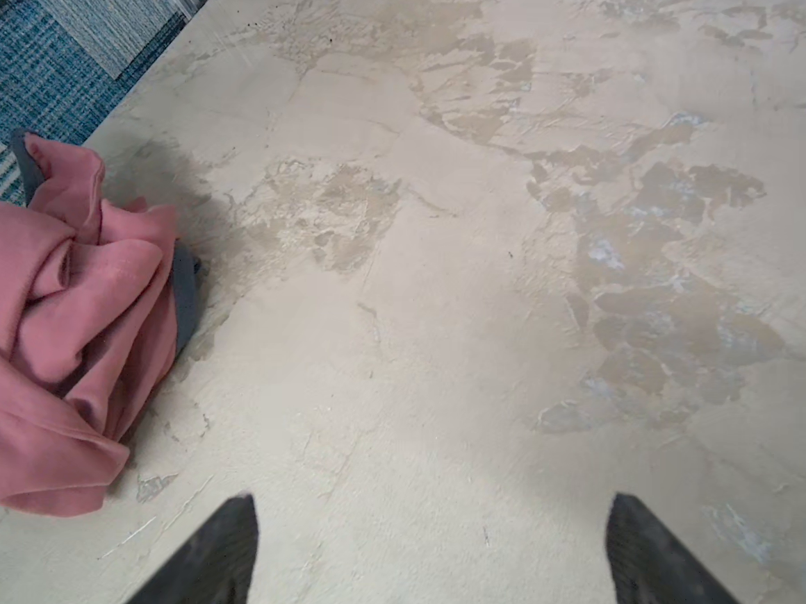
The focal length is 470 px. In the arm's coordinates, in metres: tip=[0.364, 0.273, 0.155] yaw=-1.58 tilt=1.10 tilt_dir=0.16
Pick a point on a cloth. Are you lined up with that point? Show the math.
Cloth: at (9, 309)
Going straight down, the gripper lands at: (525, 573)
Offset right in the picture ≈ -0.247 m
Offset up in the picture ≈ 0.114 m
Picture right, in the arm's axes = (cos(yaw), sin(yaw)) = (cos(-1.58), sin(-1.58)) = (-0.009, -1.000)
Picture up, in the arm's axes = (-sin(yaw), cos(yaw)) = (1.000, -0.009)
Move = offset right × picture right + offset up × picture up = -0.247 × (-0.009, -1.000) + 0.114 × (1.000, -0.009) = (0.116, 0.246) m
New position = tip + move = (0.364, 0.273) + (0.116, 0.246) = (0.480, 0.519) m
Distance to move = √(0.116² + 0.246²) = 0.272 m
Lined up (within 0.02 m)? 0.272 ≥ 0.02, so no
